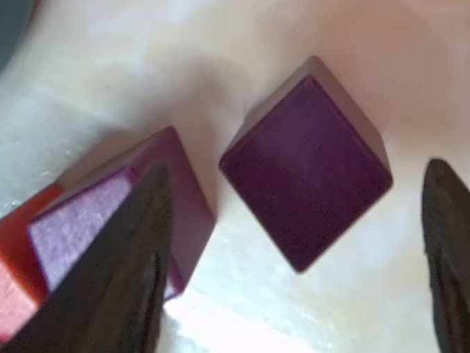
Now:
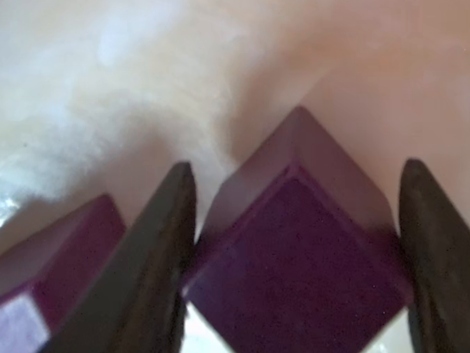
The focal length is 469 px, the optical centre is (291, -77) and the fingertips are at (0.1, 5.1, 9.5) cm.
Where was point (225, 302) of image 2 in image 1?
[250, 177]
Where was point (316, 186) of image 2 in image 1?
[324, 95]
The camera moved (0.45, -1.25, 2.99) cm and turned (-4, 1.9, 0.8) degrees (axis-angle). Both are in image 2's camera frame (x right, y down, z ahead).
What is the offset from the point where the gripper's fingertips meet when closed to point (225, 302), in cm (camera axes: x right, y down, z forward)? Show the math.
In image 1: (250, 177)
Lens distortion: small
Without the rotation = (250, 177) rotated by (4, -1.9, -0.8) degrees = (239, 137)
Parallax in y = 137 − 302 = -165 px
Pixels from centre = 137 − (-77) = 214 px
Depth = (focal length × move down − pixels from centre × move ahead) ÷ parallax = (469 × (-1.25) − 214 × 2.99) ÷ (-165) = (-586.25 − 639.86) ÷ (-165) = -1226.11 ÷ (-165) = 7.4 cm
Right of the camera ≈ -1.0 cm
Down from the camera ≈ 5.6 cm
Offset = (right, down, depth) − fingertips = (-1.0, 5.6, 7.4) − (0.1, 5.1, 9.5) = (-1.1, 0.5, -2.1) cm
If I closed now, would that point be between the fingertips? yes
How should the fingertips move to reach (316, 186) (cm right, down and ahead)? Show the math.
In image 1: (324, 95)
Lens distortion: small
Without the rotation = (324, 95) rotated by (4, -1.9, -0.8) degrees = (310, 58)
Parallax in y = 58 − 186 = -128 px
Pixels from centre = 58 − (-77) = 135 px
Depth = (focal length × move down − pixels from centre × move ahead) ÷ parallax = (469 × (-1.25) − 135 × 2.99) ÷ (-128) = (-586.25 − 403.65) ÷ (-128) = -989.9 ÷ (-128) = 7.7 cm
Right of the camera ≈ 0.4 cm
Down from the camera ≈ 4.1 cm
Offset = (right, down, depth) − fingertips = (0.4, 4.1, 7.7) − (0.1, 5.1, 9.5) = (0.3, -1.0, -1.8) cm
If I closed now, would that point be between the fingertips? maybe
